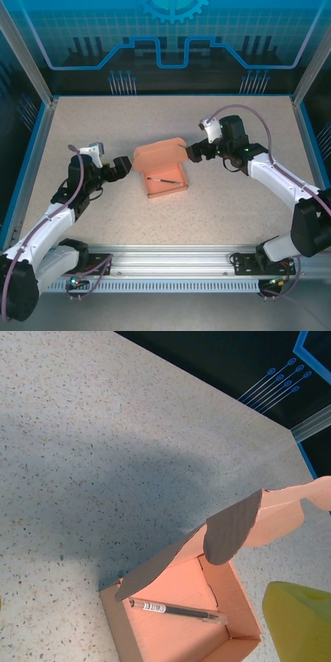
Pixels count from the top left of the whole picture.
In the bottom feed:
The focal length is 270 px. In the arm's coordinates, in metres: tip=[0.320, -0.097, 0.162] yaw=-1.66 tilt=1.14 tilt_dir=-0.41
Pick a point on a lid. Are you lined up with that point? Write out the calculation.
Lid: pixel (234, 527)
Spot straight below the gripper: (17, 631)
Error right in the picture ≈ 0.052 m
Error up in the picture ≈ 0.036 m
Picture right, in the arm's axes = (cos(yaw), sin(yaw)) = (cos(-1.66), sin(-1.66)) = (-0.089, -0.996)
Picture up, in the arm's axes = (-sin(yaw), cos(yaw)) = (0.996, -0.089)
Move = error right * picture right + error up * picture up = 0.052 * (-0.089, -0.996) + 0.036 * (0.996, -0.089) = (0.031, -0.055) m
Target = tip + move = (0.320, -0.097) + (0.031, -0.055) = (0.351, -0.152) m
Length of the move = sqrt(0.031^2 + (-0.055)^2) = 0.063 m
Lined up (within 0.02 m)? 0.063 >= 0.02, so no
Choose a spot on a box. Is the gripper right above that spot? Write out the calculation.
Box: pixel (171, 638)
Spot straight below the gripper: (17, 631)
Error right in the picture ≈ 0.150 m
Error up in the picture ≈ 0.004 m
Picture right, in the arm's axes = (cos(yaw), sin(yaw)) = (cos(-1.66), sin(-1.66)) = (-0.089, -0.996)
Picture up, in the arm's axes = (-sin(yaw), cos(yaw)) = (0.996, -0.089)
Move = error right * picture right + error up * picture up = 0.150 * (-0.089, -0.996) + 0.004 * (0.996, -0.089) = (-0.009, -0.150) m
Target = tip + move = (0.320, -0.097) + (-0.009, -0.150) = (0.311, -0.247) m
Length of the move = sqrt((-0.009)^2 + (-0.150)^2) = 0.150 m
Lined up (within 0.02 m)? 0.150 >= 0.02, so no
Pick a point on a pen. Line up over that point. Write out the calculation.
Pen: pixel (178, 610)
Spot straight below the gripper: (17, 631)
Error right in the picture ≈ 0.157 m
Error up in the picture ≈ 0.030 m
Picture right, in the arm's axes = (cos(yaw), sin(yaw)) = (cos(-1.66), sin(-1.66)) = (-0.089, -0.996)
Picture up, in the arm's axes = (-sin(yaw), cos(yaw)) = (0.996, -0.089)
Move = error right * picture right + error up * picture up = 0.157 * (-0.089, -0.996) + 0.030 * (0.996, -0.089) = (0.016, -0.159) m
Target = tip + move = (0.320, -0.097) + (0.016, -0.159) = (0.336, -0.256) m
Length of the move = sqrt(0.016^2 + (-0.159)^2) = 0.160 m
Lined up already (within 0.02 m)? 0.160 >= 0.02, so no
